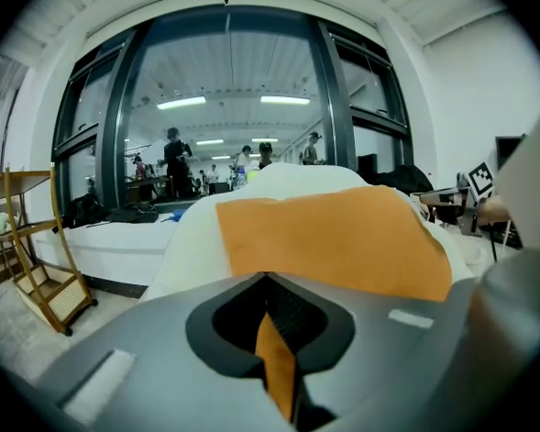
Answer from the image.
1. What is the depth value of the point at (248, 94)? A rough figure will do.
2.6 m
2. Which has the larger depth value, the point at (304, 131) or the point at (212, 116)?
the point at (304, 131)
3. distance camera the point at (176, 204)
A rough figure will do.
0.7 m
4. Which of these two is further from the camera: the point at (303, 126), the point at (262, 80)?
the point at (303, 126)
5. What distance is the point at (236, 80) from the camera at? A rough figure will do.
2.1 m
